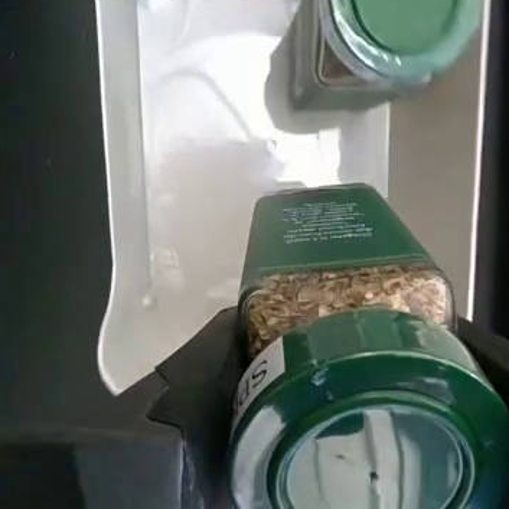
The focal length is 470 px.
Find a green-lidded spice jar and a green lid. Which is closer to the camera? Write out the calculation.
Green-lidded spice jar: at (371, 427), depth ≈ 6.7 cm
Green lid: at (405, 18), depth ≈ 12.9 cm
Comparison: 6.7 < 12.9
Closer to the camera: green-lidded spice jar
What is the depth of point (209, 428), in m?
0.076
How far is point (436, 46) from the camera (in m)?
0.131
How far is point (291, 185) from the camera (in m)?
0.239
